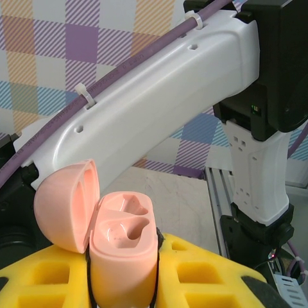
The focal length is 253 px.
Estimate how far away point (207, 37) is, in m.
0.167
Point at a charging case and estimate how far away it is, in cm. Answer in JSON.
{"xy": [122, 256], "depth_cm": 6.4}
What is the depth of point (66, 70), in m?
0.704
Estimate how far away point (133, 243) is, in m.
0.077
